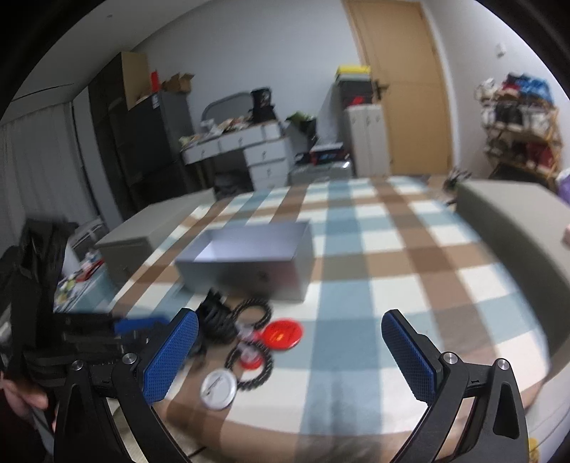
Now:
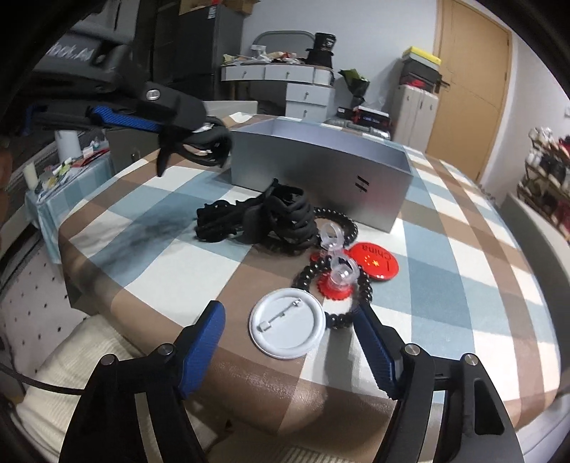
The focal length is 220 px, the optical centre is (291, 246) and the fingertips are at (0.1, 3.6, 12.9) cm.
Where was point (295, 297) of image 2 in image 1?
[220, 374]
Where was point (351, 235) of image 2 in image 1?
[266, 317]
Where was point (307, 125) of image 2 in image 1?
[233, 227]
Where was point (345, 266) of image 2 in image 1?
[249, 348]
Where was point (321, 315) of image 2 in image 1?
[233, 384]
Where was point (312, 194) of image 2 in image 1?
[240, 289]
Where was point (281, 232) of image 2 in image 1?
[209, 334]
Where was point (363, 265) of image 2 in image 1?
[268, 342]
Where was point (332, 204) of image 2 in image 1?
[254, 294]
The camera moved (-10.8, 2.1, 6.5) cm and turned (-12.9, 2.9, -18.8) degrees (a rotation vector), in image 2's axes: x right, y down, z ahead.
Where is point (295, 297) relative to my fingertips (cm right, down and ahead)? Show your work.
In image 1: (220, 374)
Lens distortion: too large to triangulate
Estimated depth ≈ 13.1 cm
Right of the camera = (x - centre x) * depth / focal length = (295 - 291) * 13.1 / 220 = 0.2 cm
Down from the camera = (y - centre y) * depth / focal length = (297 - 246) * 13.1 / 220 = 3.0 cm
From the fingertips = (right, down, depth) - fingertips = (0.2, 3.0, 13.1) - (0.1, 3.6, 12.9) = (0.1, -0.6, 0.2) cm
Would closing now pinch that exact spot? yes
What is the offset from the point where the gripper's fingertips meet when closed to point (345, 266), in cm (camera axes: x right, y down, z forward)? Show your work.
In image 1: (249, 348)
Lens distortion: small
Corrected for the turn = (249, 348) rotated by (12.9, -2.9, 18.8) degrees = (219, 275)
Parallax in x = 219 - 345 = -126 px
Pixels from centre = 219 - 291 = -72 px
Depth = (focal length * move right - pixels from centre * move ahead) / parallax = (220 * (-10.8) - (-72) * 6.5) / (-126) = (-2376 - (-468)) / (-126) = -1908 / (-126) = 15.1 cm
Right of the camera = (x - centre x) * depth / focal length = (345 - 291) * 15.1 / 220 = 3.7 cm
Down from the camera = (y - centre y) * depth / focal length = (266 - 246) * 15.1 / 220 = 1.4 cm
From the fingertips = (right, down, depth) - fingertips = (3.7, 1.4, 15.1) - (0.1, 3.6, 12.9) = (3.6, -2.2, 2.2) cm
Would closing now pinch that exact spot? no
